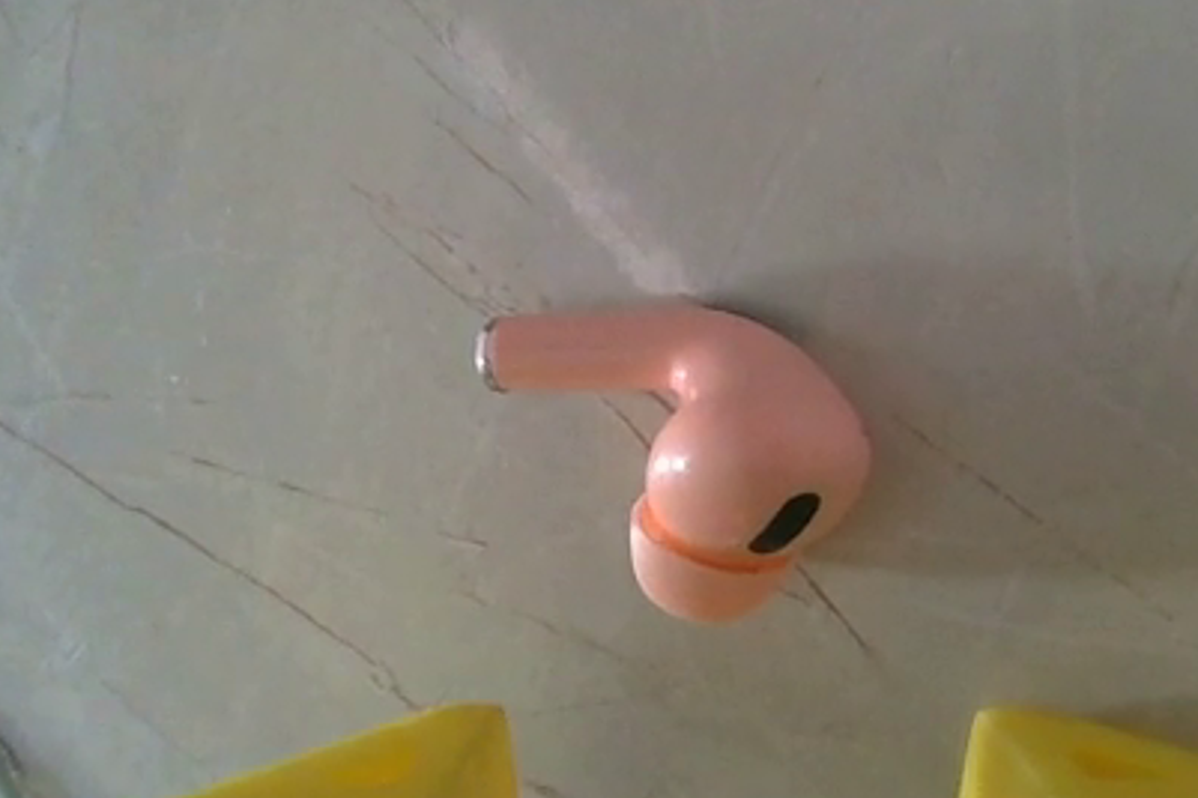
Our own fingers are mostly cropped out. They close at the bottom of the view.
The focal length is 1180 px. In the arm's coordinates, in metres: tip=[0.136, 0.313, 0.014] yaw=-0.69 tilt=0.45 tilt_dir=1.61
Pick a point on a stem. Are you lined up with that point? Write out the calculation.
Stem: pixel (566, 351)
Spot straight below the gripper: (763, 732)
Error right in the image ≈ -0.015 m
Error up in the image ≈ 0.032 m
Image right, in the arm's axes = (cos(yaw), sin(yaw)) = (cos(-0.69), sin(-0.69)) = (0.771, -0.637)
Image up, in the arm's axes = (-sin(yaw), cos(yaw)) = (0.637, 0.771)
Move = error right × image right + error up × image up = -0.015 × (0.771, -0.637) + 0.032 × (0.637, 0.771) = (0.009, 0.034) m
Target = tip + move = (0.136, 0.313) + (0.009, 0.034) = (0.145, 0.347) m
Distance to move = √(0.009² + 0.034²) = 0.035 m
Lined up (within 0.02 m)? 0.035 ≥ 0.02, so no
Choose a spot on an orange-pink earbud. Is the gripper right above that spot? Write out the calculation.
Orange-pink earbud: pixel (703, 446)
Spot straight below the gripper: (763, 732)
Error right in the image ≈ -0.001 m
Error up in the image ≈ 0.026 m
Image right, in the arm's axes = (cos(yaw), sin(yaw)) = (cos(-0.69), sin(-0.69)) = (0.771, -0.637)
Image up, in the arm's axes = (-sin(yaw), cos(yaw)) = (0.637, 0.771)
Move = error right × image right + error up × image up = -0.001 × (0.771, -0.637) + 0.026 × (0.637, 0.771) = (0.016, 0.021) m
Target = tip + move = (0.136, 0.313) + (0.016, 0.021) = (0.152, 0.334) m
Distance to move = √(0.016² + 0.021²) = 0.026 m
Lined up (within 0.02 m)? 0.026 ≥ 0.02, so no
